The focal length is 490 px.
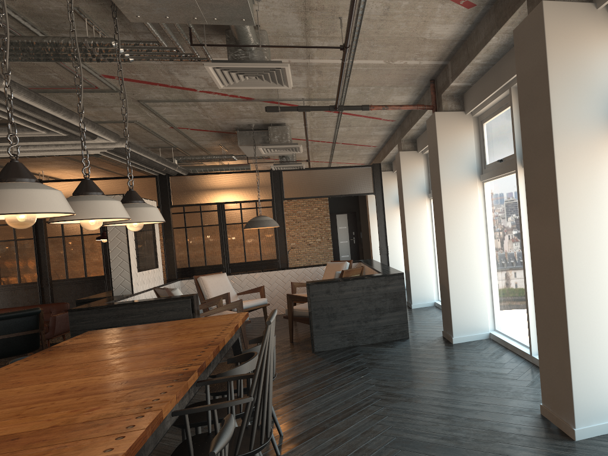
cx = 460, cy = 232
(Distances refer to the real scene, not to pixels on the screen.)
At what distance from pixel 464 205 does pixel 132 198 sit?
131 inches

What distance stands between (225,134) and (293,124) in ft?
3.94

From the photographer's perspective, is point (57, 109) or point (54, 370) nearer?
point (54, 370)

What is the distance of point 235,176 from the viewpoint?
373 inches

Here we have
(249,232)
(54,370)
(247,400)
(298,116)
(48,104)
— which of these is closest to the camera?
(247,400)

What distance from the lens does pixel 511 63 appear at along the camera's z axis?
4.38m

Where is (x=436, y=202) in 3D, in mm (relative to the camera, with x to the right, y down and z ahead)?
(-288, -362, 5912)

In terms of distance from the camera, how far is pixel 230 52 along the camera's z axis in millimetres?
3881

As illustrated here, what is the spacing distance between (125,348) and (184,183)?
7.15m

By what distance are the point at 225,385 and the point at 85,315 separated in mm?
3147

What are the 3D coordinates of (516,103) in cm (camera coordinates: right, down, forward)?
(52, -122, 464)

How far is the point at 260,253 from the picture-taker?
34.6ft

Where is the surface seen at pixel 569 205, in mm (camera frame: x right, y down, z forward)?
(660, -170, 3008)

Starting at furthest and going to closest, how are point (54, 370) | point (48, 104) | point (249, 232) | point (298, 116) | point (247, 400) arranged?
point (249, 232) → point (298, 116) → point (48, 104) → point (54, 370) → point (247, 400)

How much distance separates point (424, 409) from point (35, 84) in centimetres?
496

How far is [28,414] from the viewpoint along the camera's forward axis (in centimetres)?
188

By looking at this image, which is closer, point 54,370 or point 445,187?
point 54,370

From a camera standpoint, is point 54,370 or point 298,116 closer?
point 54,370

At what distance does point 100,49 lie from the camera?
367cm

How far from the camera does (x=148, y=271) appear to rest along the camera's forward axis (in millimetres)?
6980

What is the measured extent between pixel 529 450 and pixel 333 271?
617 centimetres

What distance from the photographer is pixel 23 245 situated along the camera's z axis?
939 cm

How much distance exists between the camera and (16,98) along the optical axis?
13.3 feet
